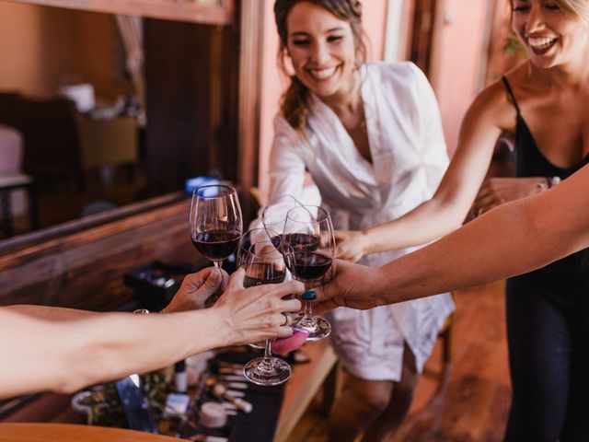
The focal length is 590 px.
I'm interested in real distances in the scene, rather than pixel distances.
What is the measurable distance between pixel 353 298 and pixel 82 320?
0.59m

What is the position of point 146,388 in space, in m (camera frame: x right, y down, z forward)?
(-0.43, 0.49, 1.71)

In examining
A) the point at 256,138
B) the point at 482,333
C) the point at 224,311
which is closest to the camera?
the point at 224,311

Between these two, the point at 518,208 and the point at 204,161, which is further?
the point at 204,161

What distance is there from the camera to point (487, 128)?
1552mm

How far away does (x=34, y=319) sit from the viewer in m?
0.71

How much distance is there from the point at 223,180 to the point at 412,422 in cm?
133

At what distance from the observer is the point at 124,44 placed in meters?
7.90

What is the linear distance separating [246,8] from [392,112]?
92cm

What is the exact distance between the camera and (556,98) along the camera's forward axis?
1.51 m

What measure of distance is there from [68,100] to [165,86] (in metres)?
3.27

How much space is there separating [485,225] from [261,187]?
5.44 feet

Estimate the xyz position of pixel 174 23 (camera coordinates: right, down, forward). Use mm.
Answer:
(-571, -939, 2785)

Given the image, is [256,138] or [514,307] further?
[256,138]

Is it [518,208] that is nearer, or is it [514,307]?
[518,208]

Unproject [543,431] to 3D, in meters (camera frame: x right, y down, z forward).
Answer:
(0.65, 0.55, 1.53)

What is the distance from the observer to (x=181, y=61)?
276 centimetres

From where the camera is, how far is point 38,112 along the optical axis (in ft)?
18.7

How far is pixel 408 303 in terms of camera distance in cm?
180

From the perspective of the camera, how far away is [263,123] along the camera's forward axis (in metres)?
2.62

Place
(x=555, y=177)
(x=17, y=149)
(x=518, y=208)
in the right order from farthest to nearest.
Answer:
1. (x=17, y=149)
2. (x=555, y=177)
3. (x=518, y=208)

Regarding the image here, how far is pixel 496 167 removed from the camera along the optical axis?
6188 mm

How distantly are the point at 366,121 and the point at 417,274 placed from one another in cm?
68
